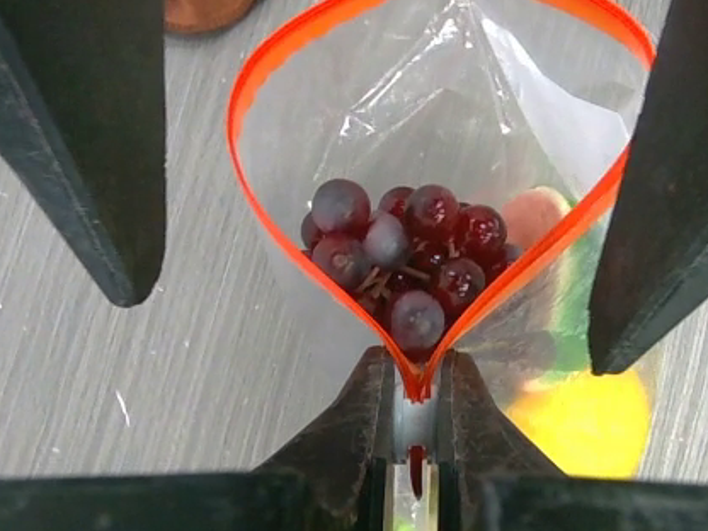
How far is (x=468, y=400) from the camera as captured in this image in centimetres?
11.2

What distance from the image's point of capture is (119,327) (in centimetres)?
47.0

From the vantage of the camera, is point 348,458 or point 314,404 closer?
point 348,458

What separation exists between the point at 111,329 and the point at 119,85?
0.398 meters

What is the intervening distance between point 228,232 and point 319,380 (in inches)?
4.67

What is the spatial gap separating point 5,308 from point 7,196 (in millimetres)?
82

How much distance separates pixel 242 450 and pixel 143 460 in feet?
0.226

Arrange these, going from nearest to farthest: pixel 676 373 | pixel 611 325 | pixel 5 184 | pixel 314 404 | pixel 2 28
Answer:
1. pixel 2 28
2. pixel 611 325
3. pixel 676 373
4. pixel 314 404
5. pixel 5 184

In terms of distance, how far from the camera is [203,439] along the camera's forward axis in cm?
44.2

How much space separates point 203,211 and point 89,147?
0.383 meters

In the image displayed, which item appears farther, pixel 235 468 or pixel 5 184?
pixel 5 184

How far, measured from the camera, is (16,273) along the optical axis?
0.495 meters

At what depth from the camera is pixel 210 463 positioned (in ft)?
1.436

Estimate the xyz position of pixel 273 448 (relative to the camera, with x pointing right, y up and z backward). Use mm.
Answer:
(-51, -117, -430)

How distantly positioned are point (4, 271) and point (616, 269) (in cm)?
48.3

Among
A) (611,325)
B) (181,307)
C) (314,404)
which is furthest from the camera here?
(181,307)

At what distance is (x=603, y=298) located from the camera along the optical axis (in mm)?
119

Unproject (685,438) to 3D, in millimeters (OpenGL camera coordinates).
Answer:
(195, -102, -373)

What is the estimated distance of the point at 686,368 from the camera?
1.244ft

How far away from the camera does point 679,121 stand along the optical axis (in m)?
0.096

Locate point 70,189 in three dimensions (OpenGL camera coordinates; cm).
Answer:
(-3.8, 1.0, -9.3)

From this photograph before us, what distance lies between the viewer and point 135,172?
0.111 m
